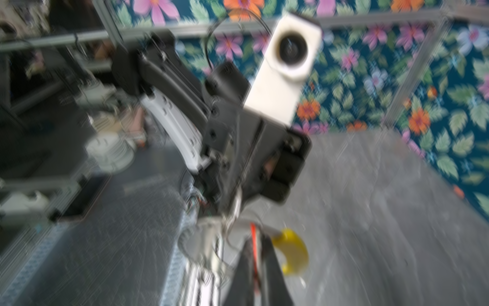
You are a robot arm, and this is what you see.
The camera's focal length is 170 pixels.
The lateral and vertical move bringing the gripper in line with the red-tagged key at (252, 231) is 1 mm left and 9 mm up.
